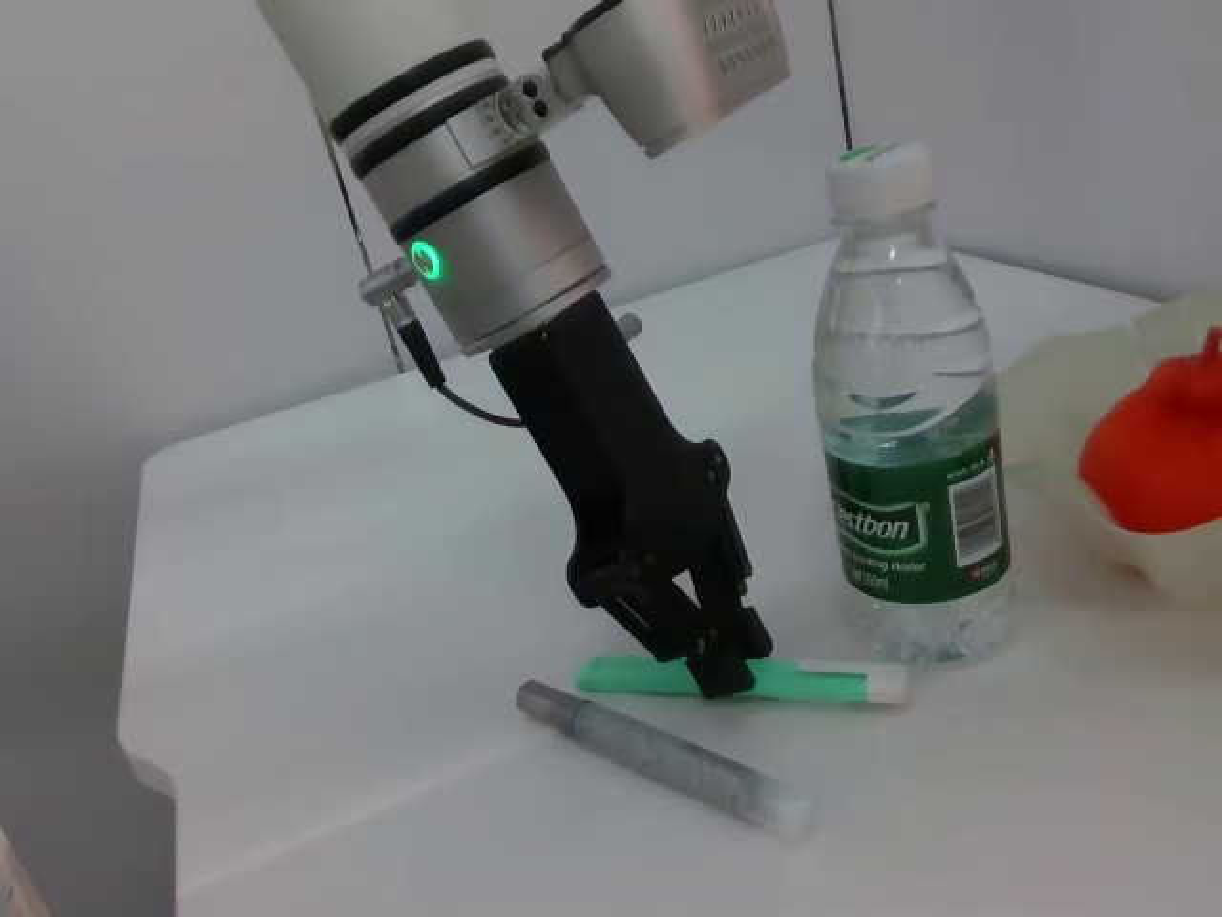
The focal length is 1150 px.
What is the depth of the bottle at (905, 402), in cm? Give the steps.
Physical span ~ 17.5 cm
Opposite edges: (876, 147), (935, 660)
Apparent span = sqrt((935 - 876)**2 + (660 - 147)**2) = 516 px
Distance = focal length * physical span / apparent span = 1150 * 17.5 / 516 = 39.0 cm
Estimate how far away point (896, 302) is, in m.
0.366
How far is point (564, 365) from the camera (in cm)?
34.2
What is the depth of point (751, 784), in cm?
35.7
